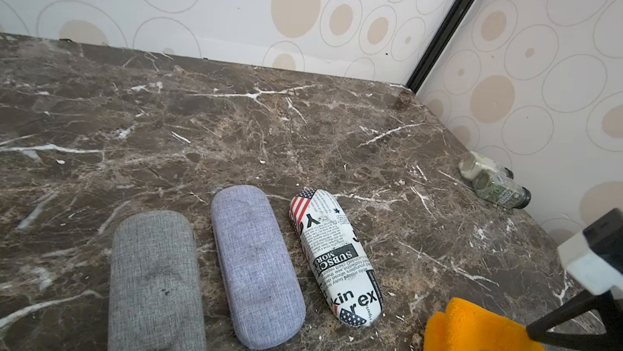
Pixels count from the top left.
- How long is the grey case at (x=263, y=291), as best you can tell?
- 6.1in
- Check whether the grey case at (x=263, y=291) measures more than 1in from side to side. Return a boolean.
- true
- Is the grey case at (x=263, y=291) farther from the camera than the orange fluffy cloth, or is it the other way around?
- the orange fluffy cloth
- Any idea how far the grey case at (x=263, y=291) is from the orange fluffy cloth at (x=464, y=331)?
- 8.0in
